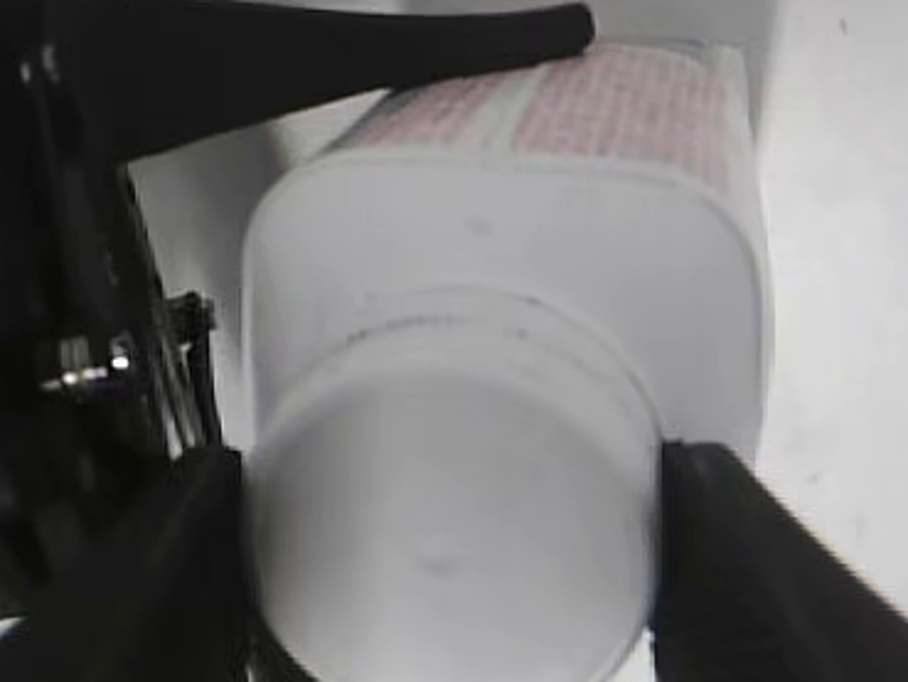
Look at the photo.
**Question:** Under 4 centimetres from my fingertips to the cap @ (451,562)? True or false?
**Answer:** True.

